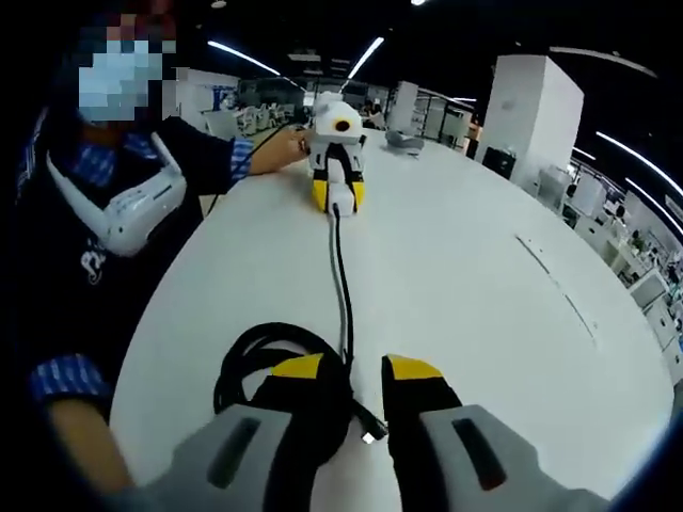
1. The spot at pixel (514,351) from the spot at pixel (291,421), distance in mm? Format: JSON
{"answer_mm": 257}
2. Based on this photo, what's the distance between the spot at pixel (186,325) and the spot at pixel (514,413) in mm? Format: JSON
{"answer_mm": 306}
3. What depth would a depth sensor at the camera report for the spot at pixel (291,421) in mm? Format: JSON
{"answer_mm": 54}
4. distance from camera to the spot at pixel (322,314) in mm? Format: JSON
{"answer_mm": 187}
